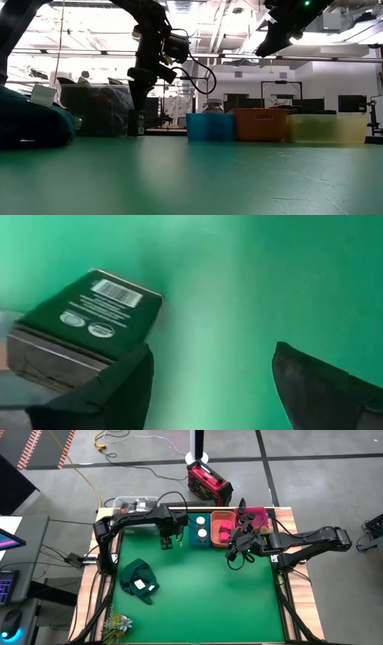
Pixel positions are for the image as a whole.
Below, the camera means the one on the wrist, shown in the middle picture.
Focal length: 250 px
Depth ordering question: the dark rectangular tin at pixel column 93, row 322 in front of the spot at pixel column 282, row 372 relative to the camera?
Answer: No.
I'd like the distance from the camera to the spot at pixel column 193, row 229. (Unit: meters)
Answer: 0.158 m.
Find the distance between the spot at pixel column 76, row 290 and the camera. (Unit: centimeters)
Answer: 14.8 cm.
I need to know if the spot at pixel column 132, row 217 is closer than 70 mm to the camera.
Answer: No.
